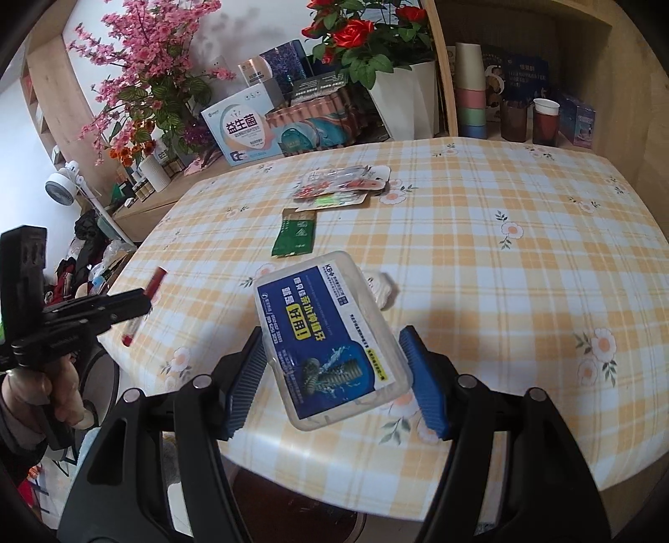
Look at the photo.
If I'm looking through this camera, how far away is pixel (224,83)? 81.5 cm
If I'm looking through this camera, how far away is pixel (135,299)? 17.5 cm
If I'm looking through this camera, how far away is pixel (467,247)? 26.6 cm
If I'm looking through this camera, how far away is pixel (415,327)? 22.5 cm
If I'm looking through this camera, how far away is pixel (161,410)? 6.1 cm
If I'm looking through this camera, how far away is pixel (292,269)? 12.6 cm
